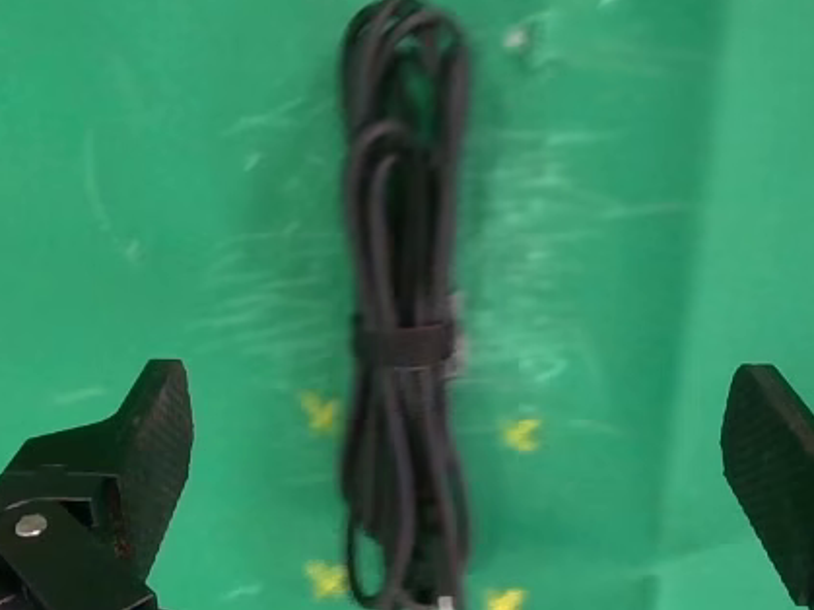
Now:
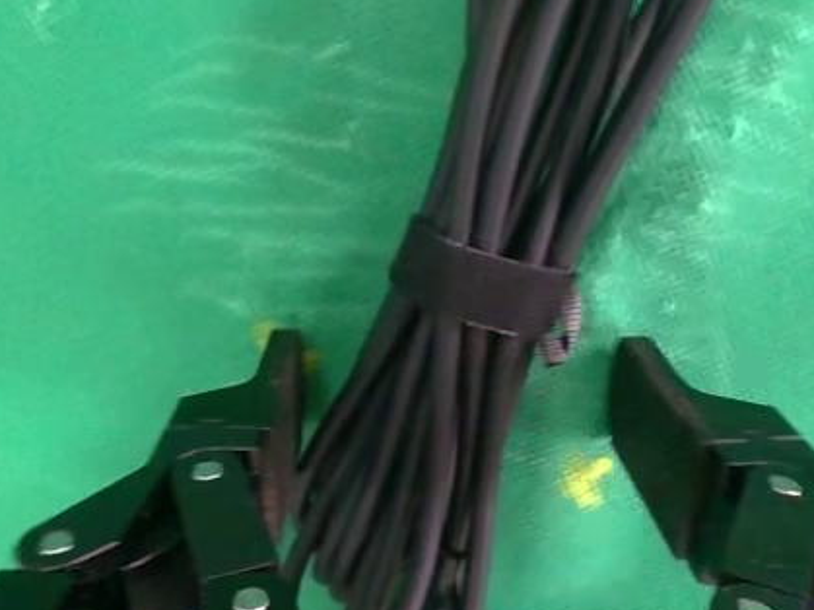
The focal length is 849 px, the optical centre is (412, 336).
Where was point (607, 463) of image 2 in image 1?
[535, 421]
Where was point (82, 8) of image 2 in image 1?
[153, 243]
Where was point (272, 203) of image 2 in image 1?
[285, 322]
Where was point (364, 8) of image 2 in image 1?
[302, 200]
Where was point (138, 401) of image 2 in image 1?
[244, 455]
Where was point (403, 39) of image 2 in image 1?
[328, 211]
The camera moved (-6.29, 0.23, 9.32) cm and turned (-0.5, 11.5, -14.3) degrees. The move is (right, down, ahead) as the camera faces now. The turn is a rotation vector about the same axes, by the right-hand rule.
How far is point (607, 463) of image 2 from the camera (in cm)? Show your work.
Same point in image 1: (535, 421)
Lens distortion: small
Without the rotation = (535, 421) rotated by (0.5, -11.5, 14.3) degrees = (342, 419)
Parallax in x = 342 - 607 = -265 px
Pixels from centre = 342 - 412 = -70 px
Depth = (focal length × move right - pixels from centre × move ahead) / parallax = (849 × (-6.29) - (-70) × 9.32) / (-265) = (-5340.21 - (-652.4)) / (-265) = -4687.81 / (-265) = 17.7 cm
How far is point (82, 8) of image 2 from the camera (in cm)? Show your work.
Same point in image 1: (153, 243)
Lens distortion: small
Without the rotation = (153, 243) rotated by (0.5, -11.5, 14.3) degrees = (-11, 139)
Parallax in y = 139 - 8 = 131 px
Pixels from centre = 139 - 336 = -197 px
Depth = (focal length × move down - pixels from centre × move ahead) / parallax = (849 × 0.23 - (-197) × 9.32) / 131 = (195.27 - (-1836.04)) / 131 = 2031.31 / 131 = 15.5 cm
